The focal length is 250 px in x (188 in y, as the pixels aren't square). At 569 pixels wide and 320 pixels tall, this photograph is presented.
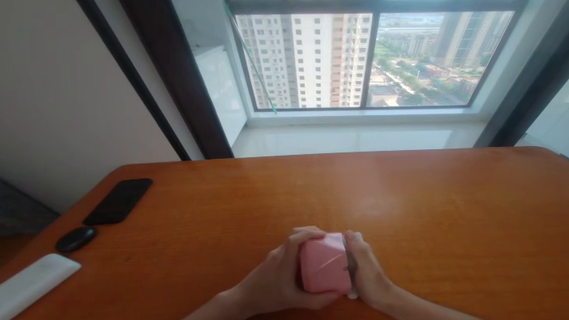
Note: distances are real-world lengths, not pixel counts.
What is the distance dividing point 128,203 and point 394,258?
0.593 m

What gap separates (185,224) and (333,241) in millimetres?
338

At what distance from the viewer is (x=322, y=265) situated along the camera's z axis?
0.961 ft

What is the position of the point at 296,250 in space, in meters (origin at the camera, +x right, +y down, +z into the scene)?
(0.017, 0.159, 0.318)

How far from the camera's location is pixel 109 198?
63.6 cm

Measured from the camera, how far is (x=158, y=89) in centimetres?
63.3

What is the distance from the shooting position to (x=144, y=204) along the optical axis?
24.09 inches

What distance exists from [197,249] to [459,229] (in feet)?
1.566

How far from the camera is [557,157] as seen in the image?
0.542 metres

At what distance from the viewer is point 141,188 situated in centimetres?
66.6

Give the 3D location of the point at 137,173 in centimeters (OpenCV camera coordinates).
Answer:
(-38.9, 5.1, 72.5)

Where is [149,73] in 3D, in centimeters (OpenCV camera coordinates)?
(-29.3, -25.1, 60.8)

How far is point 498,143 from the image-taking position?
2.379 feet

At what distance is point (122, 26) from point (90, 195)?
493 mm

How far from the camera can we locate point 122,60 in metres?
0.546

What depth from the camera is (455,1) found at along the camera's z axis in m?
1.769
